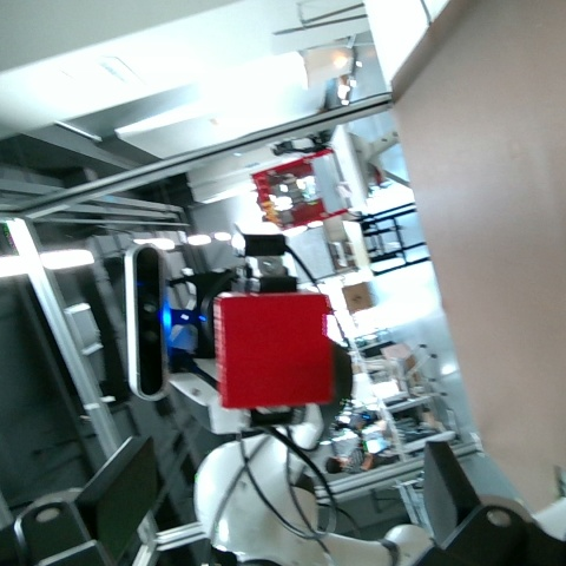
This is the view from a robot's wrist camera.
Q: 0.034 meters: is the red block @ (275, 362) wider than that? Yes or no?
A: Yes
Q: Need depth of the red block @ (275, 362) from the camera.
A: Around 0.216 meters
